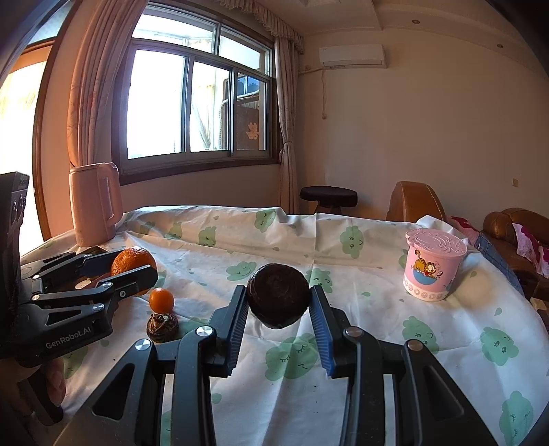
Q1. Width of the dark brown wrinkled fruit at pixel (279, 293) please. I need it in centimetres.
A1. 3.6 centimetres

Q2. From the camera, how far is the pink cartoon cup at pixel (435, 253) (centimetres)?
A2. 21.7 centimetres

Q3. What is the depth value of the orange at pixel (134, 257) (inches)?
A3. 5.8 inches

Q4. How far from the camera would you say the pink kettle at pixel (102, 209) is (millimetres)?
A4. 415 millimetres

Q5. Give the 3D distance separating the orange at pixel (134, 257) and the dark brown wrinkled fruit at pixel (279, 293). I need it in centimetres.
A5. 12.6 centimetres

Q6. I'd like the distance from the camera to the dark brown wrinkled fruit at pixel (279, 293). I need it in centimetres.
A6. 11.1 centimetres

